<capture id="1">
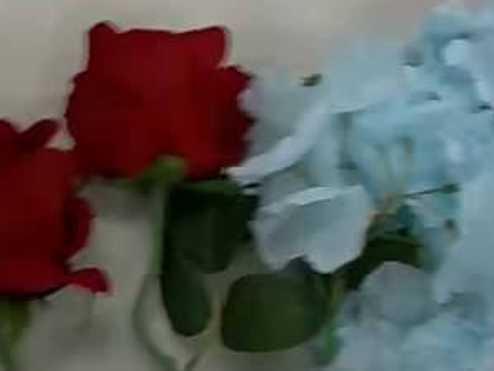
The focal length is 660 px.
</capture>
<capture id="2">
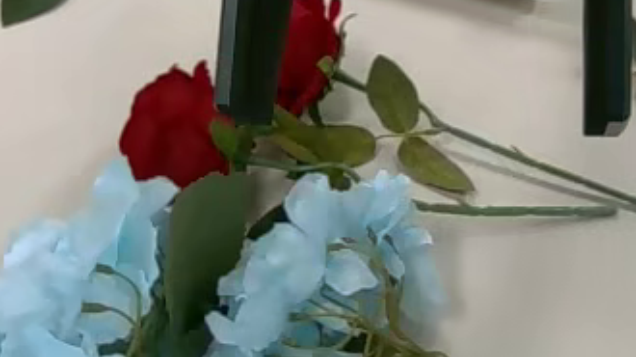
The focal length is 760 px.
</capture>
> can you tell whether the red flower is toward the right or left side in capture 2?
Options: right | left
left
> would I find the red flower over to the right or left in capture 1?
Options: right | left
left
